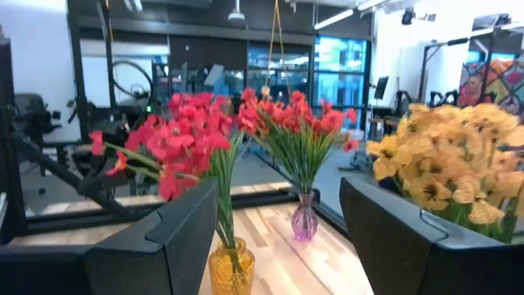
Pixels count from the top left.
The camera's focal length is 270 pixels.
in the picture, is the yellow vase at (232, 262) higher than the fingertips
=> no
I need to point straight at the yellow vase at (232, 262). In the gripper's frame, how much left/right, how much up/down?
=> left by 55 millimeters, down by 254 millimeters
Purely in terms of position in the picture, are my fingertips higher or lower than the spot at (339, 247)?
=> higher
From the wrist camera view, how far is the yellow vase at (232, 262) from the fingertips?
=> 338 millimeters
